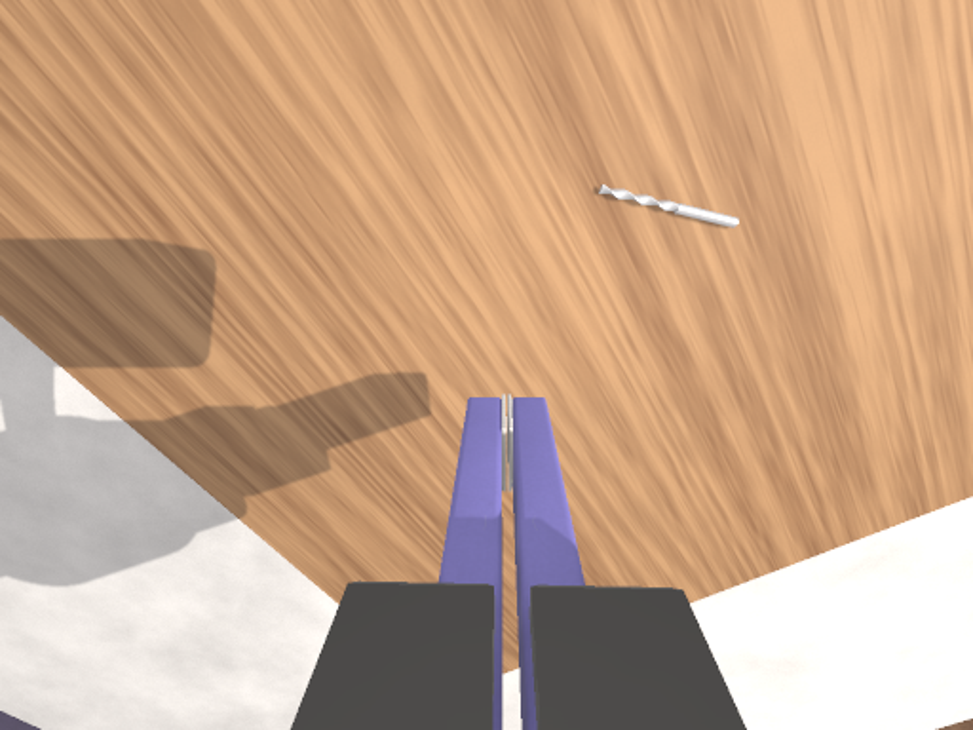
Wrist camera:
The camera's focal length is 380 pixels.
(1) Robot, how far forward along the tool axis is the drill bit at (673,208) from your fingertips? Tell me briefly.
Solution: 4.7 centimetres.
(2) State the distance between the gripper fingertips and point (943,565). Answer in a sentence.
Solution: I'd put it at 26.4 centimetres.
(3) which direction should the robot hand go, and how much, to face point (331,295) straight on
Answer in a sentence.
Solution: Move 6.7 centimetres left and 2.7 centimetres up.
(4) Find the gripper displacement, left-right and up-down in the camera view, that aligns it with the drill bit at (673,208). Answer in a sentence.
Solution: I'd say 5.7 centimetres right and 5.8 centimetres up.
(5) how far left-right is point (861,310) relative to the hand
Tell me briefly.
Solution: Should be 13.7 centimetres right.
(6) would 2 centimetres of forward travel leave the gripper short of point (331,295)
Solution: yes
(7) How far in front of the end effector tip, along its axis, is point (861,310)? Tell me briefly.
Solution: About 5.1 centimetres, forward only.
